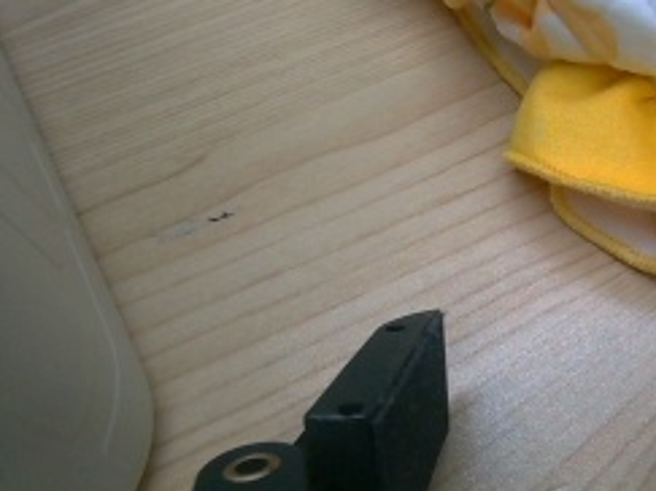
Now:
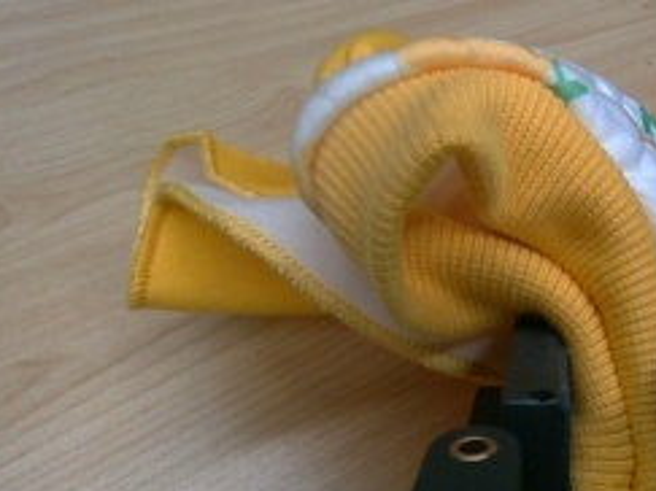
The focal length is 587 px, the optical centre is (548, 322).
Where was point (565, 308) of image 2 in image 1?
out of view
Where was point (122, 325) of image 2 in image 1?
out of view
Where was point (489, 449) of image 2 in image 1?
on the gripper
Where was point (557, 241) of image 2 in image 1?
out of view
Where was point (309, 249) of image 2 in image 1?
out of view
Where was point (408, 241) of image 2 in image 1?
out of view
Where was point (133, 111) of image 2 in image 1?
out of view
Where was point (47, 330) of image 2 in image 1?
out of view
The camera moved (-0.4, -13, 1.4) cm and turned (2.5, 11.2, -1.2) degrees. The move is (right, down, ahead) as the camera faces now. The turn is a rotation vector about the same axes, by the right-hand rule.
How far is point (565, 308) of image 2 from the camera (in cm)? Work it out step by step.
In image 1: out of view, so can't triangulate
Depth by eye ≈ 8.9 cm
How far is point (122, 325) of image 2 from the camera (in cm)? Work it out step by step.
In image 1: out of view, so can't triangulate
Depth by eye ≈ 16.5 cm
